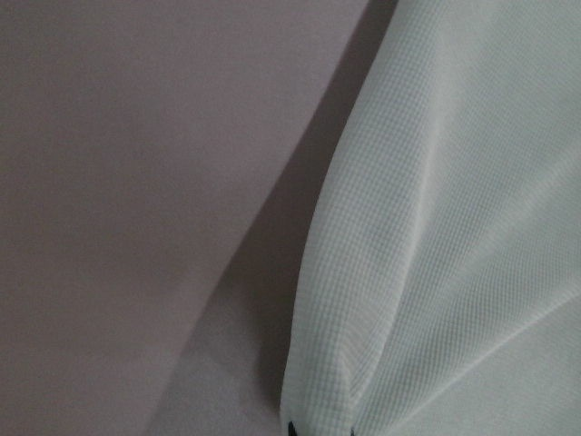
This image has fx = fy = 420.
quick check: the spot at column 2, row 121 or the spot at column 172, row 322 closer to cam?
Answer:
The spot at column 2, row 121.
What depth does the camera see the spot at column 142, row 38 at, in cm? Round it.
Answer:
15 centimeters.
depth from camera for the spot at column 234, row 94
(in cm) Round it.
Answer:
16 centimeters.
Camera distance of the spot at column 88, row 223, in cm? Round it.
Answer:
15 centimeters.
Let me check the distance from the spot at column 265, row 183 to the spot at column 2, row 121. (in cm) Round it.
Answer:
9 centimeters.
